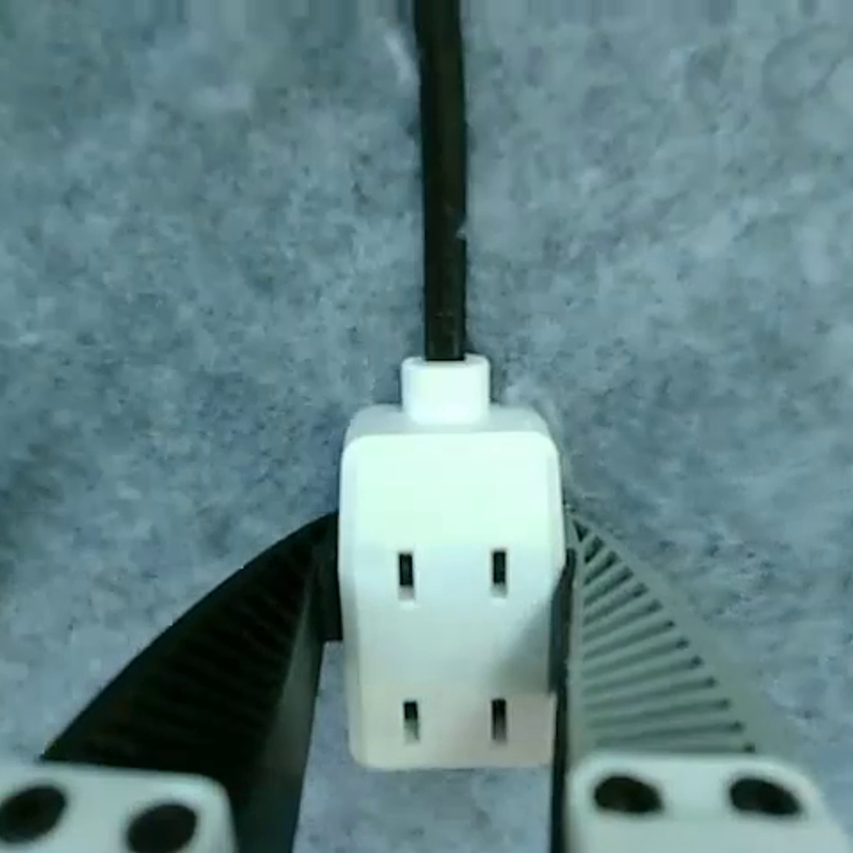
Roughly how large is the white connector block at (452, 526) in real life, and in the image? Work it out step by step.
Physical size: about 5.9 cm
Endpoints: (452, 363), (452, 766)
Size in pixels = 766 - 363 = 403 px
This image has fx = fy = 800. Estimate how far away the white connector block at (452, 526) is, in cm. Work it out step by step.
Distance from the camera = focal length * physical size / size in pixels = 800 * 5.9 / 403 = 11.7 cm
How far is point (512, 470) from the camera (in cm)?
10.6
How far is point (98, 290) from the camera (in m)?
0.104
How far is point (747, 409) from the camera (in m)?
0.112
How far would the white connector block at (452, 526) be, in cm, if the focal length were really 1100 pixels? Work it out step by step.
Distance from the camera = focal length * physical size / size in pixels = 1100 * 5.9 / 403 = 16.1 cm
